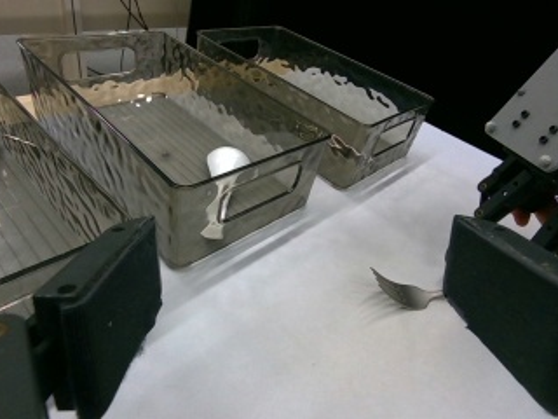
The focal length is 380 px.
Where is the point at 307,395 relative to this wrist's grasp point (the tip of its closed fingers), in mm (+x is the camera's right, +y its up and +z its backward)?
(8, -101, -106)

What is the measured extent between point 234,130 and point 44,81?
17.6 cm

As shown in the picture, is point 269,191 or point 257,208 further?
point 269,191

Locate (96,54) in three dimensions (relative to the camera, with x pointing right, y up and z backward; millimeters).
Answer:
(-194, 165, -396)

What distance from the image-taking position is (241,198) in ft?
1.13

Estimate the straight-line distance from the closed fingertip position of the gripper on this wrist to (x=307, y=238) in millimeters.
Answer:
213

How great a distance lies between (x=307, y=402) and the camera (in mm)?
216

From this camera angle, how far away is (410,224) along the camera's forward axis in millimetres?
372

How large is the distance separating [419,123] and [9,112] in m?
0.40

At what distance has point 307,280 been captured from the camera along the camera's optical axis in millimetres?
287

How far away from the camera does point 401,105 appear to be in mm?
464

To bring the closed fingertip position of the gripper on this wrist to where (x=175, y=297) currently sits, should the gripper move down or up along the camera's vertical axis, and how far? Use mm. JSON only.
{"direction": "down", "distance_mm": 52}

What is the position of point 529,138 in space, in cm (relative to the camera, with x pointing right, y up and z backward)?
(15.6, 4.4, -23.7)

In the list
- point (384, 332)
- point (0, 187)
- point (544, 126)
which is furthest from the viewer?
point (0, 187)

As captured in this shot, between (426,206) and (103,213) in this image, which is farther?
(426,206)

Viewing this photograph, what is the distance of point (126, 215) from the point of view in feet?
0.64

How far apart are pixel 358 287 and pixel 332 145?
14.8 centimetres

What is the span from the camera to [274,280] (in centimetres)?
28.0

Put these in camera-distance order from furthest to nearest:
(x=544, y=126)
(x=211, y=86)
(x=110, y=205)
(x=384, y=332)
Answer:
(x=211, y=86)
(x=384, y=332)
(x=544, y=126)
(x=110, y=205)

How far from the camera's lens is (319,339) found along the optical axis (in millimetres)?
249

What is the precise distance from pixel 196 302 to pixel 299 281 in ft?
0.26

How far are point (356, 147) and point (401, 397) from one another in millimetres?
216

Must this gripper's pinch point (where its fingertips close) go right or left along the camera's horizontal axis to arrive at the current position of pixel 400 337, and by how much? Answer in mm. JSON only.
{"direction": "right", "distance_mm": 76}

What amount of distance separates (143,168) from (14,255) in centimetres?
10.6

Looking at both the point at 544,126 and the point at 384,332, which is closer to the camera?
the point at 544,126

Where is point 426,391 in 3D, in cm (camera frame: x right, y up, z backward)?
(9.2, -11.4, -23.6)

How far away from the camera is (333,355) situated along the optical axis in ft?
0.80
